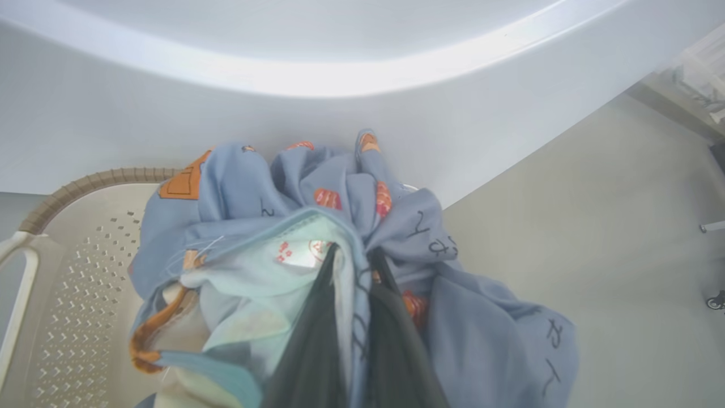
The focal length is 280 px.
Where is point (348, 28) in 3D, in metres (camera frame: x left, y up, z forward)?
(0.006, 0.090, 0.147)

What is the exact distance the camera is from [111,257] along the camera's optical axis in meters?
0.224

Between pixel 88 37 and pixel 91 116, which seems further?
pixel 91 116

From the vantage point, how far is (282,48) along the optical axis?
0.154 metres

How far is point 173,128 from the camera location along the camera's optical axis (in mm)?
184

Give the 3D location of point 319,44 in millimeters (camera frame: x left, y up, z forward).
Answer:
(23, 85, 154)

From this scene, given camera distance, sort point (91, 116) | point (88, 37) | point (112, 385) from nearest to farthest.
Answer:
1. point (88, 37)
2. point (91, 116)
3. point (112, 385)

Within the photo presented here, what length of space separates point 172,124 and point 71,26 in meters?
0.067

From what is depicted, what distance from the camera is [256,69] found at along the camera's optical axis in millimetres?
164

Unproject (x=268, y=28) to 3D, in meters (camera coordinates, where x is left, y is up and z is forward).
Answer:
(0.048, 0.088, 0.144)

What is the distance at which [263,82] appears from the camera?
0.554ft

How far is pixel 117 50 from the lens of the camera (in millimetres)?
139

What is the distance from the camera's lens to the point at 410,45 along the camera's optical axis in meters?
0.163

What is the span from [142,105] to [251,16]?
87 millimetres

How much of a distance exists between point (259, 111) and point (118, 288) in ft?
0.654

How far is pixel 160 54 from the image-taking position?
14.6 centimetres

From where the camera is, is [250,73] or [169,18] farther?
[250,73]

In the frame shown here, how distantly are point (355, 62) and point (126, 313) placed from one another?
281 millimetres

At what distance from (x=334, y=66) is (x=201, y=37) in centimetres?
7.3

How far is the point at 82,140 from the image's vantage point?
180 mm

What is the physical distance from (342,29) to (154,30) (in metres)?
0.094

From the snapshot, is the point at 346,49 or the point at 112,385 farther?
the point at 112,385

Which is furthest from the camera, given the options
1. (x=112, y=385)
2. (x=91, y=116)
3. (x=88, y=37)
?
(x=112, y=385)
